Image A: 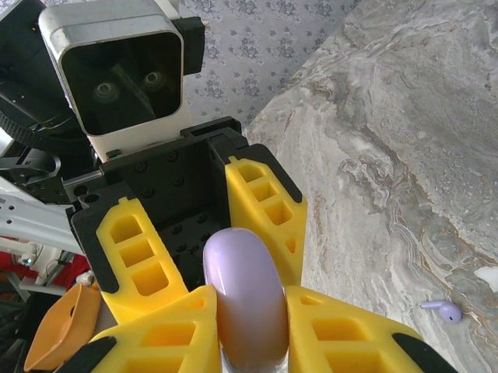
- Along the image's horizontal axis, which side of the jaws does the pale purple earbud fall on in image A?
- right
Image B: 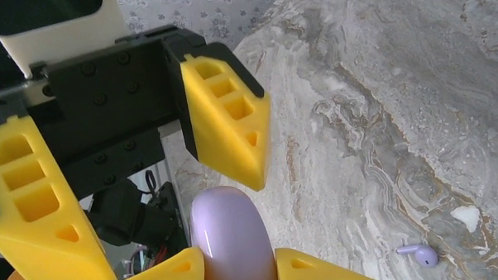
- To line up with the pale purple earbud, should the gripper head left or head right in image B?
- right
